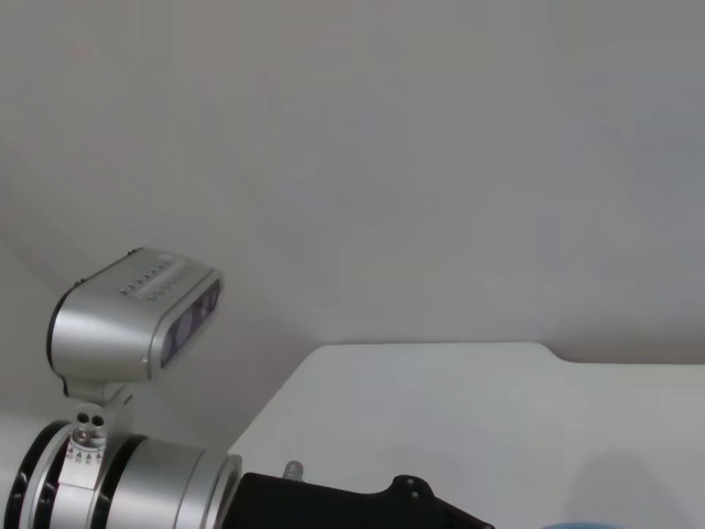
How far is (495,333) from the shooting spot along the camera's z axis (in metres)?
0.58

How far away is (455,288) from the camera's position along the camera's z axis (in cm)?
56.0

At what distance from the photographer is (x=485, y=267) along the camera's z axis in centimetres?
52.4

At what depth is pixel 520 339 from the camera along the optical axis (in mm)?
573
